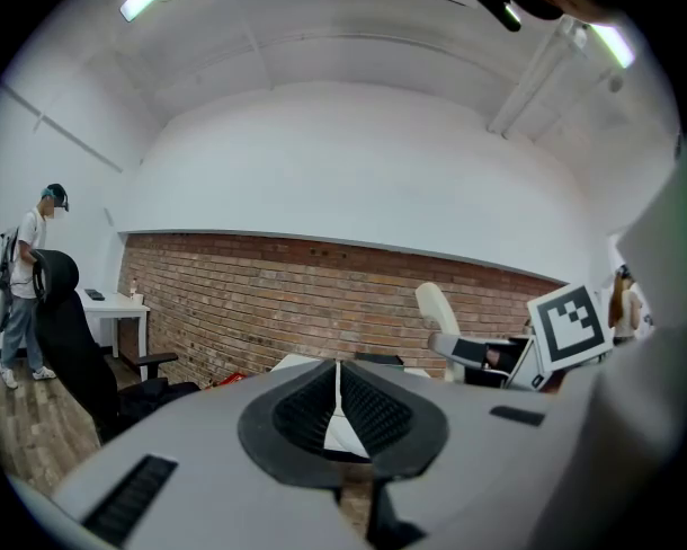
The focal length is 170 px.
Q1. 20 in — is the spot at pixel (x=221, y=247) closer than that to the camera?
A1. No.

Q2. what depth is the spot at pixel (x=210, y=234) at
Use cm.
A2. That's 107.0 cm.

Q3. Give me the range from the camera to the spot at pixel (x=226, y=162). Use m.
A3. 0.996 m from the camera.

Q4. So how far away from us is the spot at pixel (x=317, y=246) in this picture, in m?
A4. 1.037 m or so.

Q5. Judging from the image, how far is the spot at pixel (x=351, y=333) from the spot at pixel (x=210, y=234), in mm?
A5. Around 1246 mm, point to point.

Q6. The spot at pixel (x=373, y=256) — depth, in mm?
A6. 1022 mm or so.

